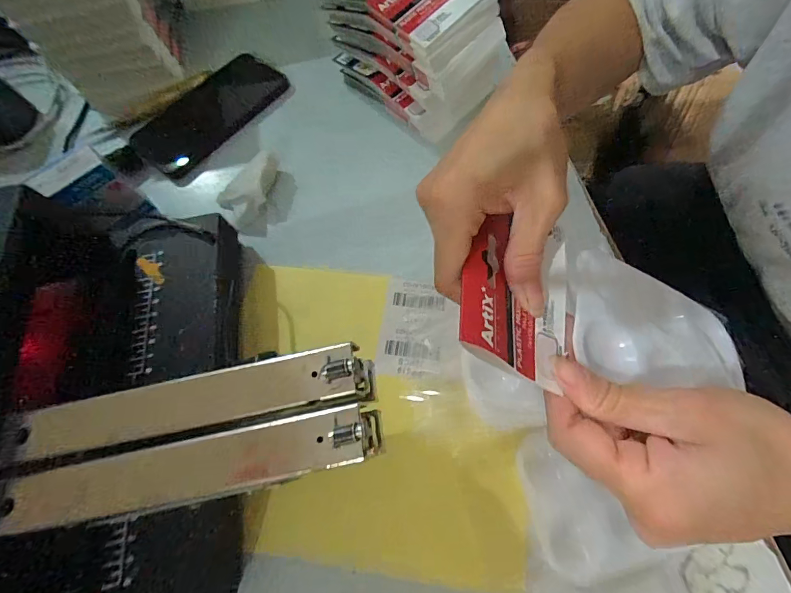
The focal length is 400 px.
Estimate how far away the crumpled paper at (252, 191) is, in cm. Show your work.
Edges: (279, 162), (227, 220)
Actual size across the line of sight ≈ 7.3 cm
Size in pixels = √((279 - 227)² + (220 - 162)²) = 78 px
Distance = focal length × actual size / size in pixels = 400 × 7.3 / 78 = 37.4 cm
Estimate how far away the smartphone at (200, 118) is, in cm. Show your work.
Edges: (148, 166), (269, 64)
Actual size across the line of sight ≈ 17.1 cm
Size in pixels = √((269 - 148)² + (166 - 64)²) = 158 px
Distance = focal length × actual size / size in pixels = 400 × 17.1 / 158 = 43.3 cm
